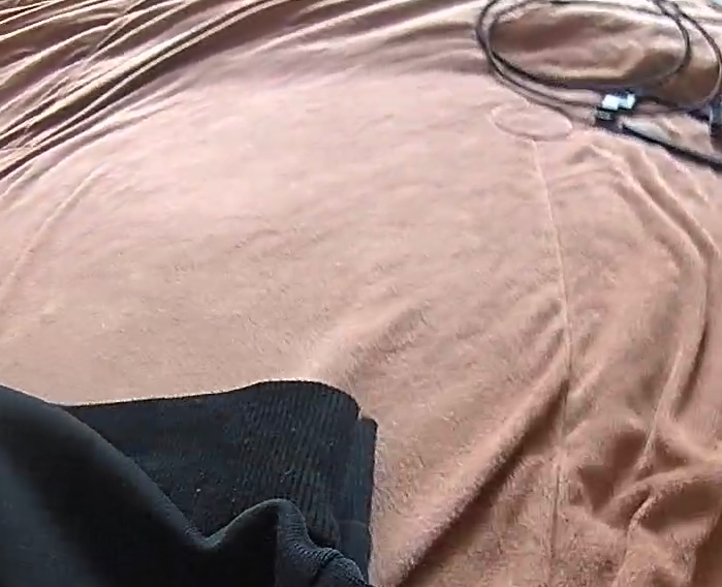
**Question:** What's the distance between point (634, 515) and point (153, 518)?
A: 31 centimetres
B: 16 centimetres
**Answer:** B: 16 centimetres

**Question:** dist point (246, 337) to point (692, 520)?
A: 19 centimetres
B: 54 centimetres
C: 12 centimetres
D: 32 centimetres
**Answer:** A: 19 centimetres

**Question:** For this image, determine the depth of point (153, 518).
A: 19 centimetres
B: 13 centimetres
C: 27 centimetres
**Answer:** B: 13 centimetres

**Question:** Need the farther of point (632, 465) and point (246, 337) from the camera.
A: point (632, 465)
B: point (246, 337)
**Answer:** B: point (246, 337)

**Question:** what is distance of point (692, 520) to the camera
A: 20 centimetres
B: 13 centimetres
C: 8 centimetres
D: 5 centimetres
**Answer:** A: 20 centimetres

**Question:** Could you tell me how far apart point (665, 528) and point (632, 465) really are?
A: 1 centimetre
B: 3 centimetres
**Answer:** B: 3 centimetres

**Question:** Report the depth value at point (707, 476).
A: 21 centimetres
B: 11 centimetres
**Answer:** A: 21 centimetres

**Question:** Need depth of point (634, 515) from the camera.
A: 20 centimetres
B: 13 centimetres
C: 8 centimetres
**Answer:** A: 20 centimetres

